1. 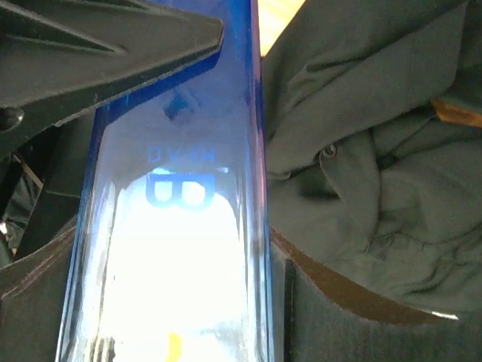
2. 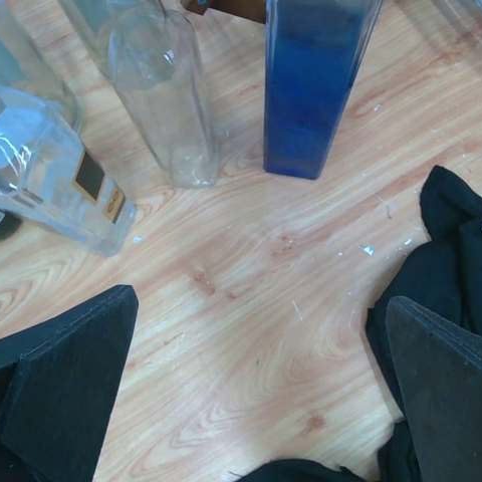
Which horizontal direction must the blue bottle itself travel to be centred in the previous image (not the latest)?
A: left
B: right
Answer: B: right
